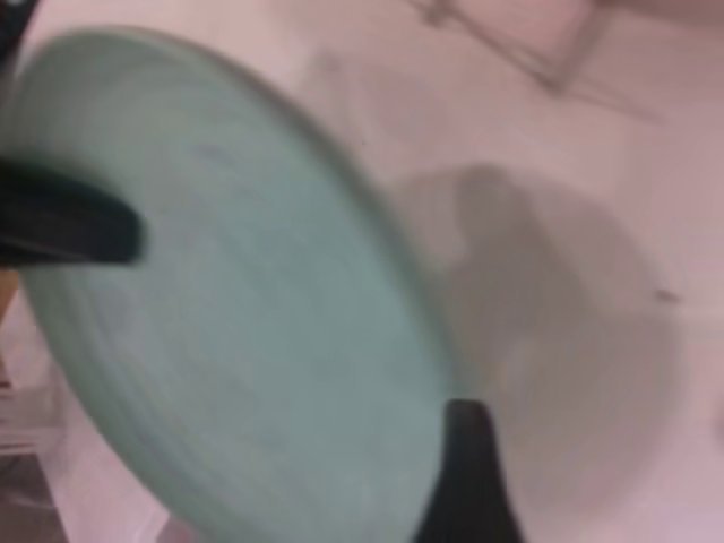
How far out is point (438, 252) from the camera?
0.320 metres

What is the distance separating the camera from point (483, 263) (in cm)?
30.3

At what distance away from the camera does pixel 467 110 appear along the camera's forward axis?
1.048 ft

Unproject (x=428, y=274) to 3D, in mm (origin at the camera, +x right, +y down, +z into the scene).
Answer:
(34, -1, 322)

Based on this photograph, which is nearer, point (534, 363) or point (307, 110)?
point (534, 363)

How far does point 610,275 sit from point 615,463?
0.229 ft

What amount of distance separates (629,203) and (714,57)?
0.193 feet

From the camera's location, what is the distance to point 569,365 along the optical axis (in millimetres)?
271

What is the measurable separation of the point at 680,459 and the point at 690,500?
14 mm

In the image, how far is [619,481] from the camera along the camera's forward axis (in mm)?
253

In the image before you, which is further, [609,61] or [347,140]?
[347,140]

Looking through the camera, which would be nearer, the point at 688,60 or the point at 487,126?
the point at 688,60

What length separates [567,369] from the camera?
27.1 cm

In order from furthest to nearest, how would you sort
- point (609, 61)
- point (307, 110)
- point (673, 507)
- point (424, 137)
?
point (307, 110)
point (424, 137)
point (609, 61)
point (673, 507)

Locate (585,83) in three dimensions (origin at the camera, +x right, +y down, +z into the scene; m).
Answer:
(0.093, -0.079, 0.282)

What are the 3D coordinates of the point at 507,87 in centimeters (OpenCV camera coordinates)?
(6.7, -8.4, 30.7)

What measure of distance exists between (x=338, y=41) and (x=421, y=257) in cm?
14.1

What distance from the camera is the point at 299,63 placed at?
403mm

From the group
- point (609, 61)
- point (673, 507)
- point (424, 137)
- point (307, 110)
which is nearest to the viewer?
point (673, 507)

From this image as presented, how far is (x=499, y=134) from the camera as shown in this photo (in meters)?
0.306

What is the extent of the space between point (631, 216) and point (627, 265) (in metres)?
0.019

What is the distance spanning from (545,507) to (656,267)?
0.333 ft

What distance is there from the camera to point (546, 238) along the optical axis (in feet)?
0.933
